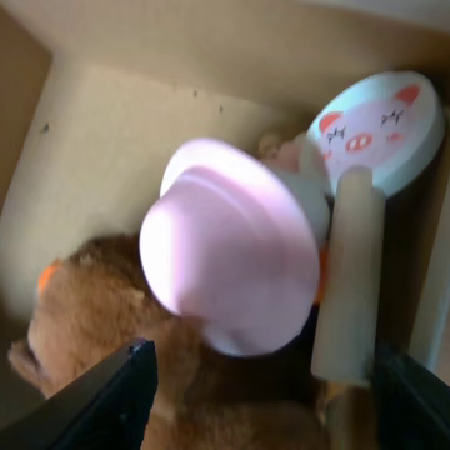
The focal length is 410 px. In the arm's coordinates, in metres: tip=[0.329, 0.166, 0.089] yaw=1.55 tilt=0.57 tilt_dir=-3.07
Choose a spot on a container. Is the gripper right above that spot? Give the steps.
Container: pixel (40, 98)
Spot straight below the gripper: (262, 360)
Error right in the picture: about -0.119 m
Error up in the picture: about 0.114 m
Picture right, in the arm's axes = (cos(yaw), sin(yaw)) = (cos(1.55), sin(1.55)) = (0.021, 1.000)
Picture up, in the arm's axes = (-sin(yaw), cos(yaw)) = (-1.000, 0.021)
Move = error right * picture right + error up * picture up = -0.119 * (0.021, 1.000) + 0.114 * (-1.000, 0.021) = (-0.116, -0.117) m
Target = tip + move = (0.329, 0.166) + (-0.116, -0.117) = (0.213, 0.049) m
Distance to move = sqrt((-0.116)^2 + (-0.117)^2) = 0.165 m
Lined up (within 0.02 m)? 0.165 >= 0.02, so no
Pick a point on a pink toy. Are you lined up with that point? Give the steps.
Pink toy: pixel (229, 241)
Spot straight below the gripper: (262, 360)
Error right in the picture: about -0.009 m
Error up in the picture: about 0.031 m
Picture right, in the arm's axes = (cos(yaw), sin(yaw)) = (cos(1.55), sin(1.55)) = (0.021, 1.000)
Picture up, in the arm's axes = (-sin(yaw), cos(yaw)) = (-1.000, 0.021)
Move = error right * picture right + error up * picture up = -0.009 * (0.021, 1.000) + 0.031 * (-1.000, 0.021) = (-0.031, -0.008) m
Target = tip + move = (0.329, 0.166) + (-0.031, -0.008) = (0.298, 0.158) m
Distance to move = sqrt((-0.031)^2 + (-0.008)^2) = 0.032 m
Lined up (within 0.02 m)? 0.032 >= 0.02, so no
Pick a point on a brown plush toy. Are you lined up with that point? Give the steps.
Brown plush toy: pixel (234, 404)
Spot straight below the gripper: (262, 360)
Error right in the picture: about -0.009 m
Error up in the picture: about -0.013 m
Picture right, in the arm's axes = (cos(yaw), sin(yaw)) = (cos(1.55), sin(1.55)) = (0.021, 1.000)
Picture up, in the arm's axes = (-sin(yaw), cos(yaw)) = (-1.000, 0.021)
Move = error right * picture right + error up * picture up = -0.009 * (0.021, 1.000) + (-0.013) * (-1.000, 0.021) = (0.013, -0.009) m
Target = tip + move = (0.329, 0.166) + (0.013, -0.009) = (0.342, 0.157) m
Distance to move = sqrt(0.013^2 + (-0.009)^2) = 0.016 m
Lined up (within 0.02 m)? 0.016 < 0.02, so yes
